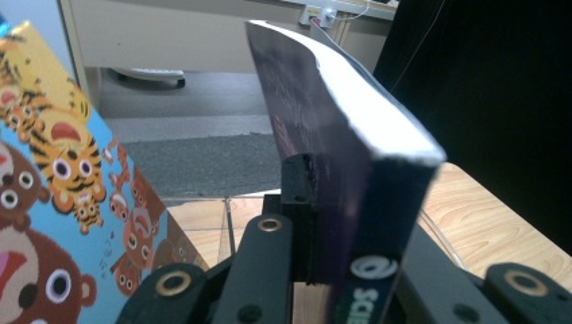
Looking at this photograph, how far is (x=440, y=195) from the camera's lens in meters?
0.532

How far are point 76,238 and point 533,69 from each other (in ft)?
4.756

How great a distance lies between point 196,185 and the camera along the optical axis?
120.6 centimetres

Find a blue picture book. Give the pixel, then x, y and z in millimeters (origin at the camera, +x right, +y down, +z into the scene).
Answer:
(61, 203), at (-90, 17, 116)

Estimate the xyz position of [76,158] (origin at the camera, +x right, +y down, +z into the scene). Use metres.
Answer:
(-0.094, -0.001, 0.131)

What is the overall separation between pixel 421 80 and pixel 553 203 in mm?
732

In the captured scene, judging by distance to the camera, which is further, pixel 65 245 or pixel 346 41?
pixel 346 41

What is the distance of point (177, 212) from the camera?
14.52 inches

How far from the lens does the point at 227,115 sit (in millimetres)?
1673

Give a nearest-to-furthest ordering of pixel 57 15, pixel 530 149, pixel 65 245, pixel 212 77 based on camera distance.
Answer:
pixel 65 245, pixel 57 15, pixel 530 149, pixel 212 77

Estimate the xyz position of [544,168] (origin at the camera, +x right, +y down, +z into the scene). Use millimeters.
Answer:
(951, 25, 1064)

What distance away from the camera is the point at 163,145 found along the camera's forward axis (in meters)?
1.349

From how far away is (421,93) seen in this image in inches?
58.84

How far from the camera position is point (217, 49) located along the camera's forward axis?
128.8 centimetres

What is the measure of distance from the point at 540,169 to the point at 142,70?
188.9 centimetres

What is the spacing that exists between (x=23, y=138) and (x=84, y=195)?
3.4 centimetres

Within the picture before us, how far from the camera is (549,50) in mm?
1033

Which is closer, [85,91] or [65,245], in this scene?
[65,245]
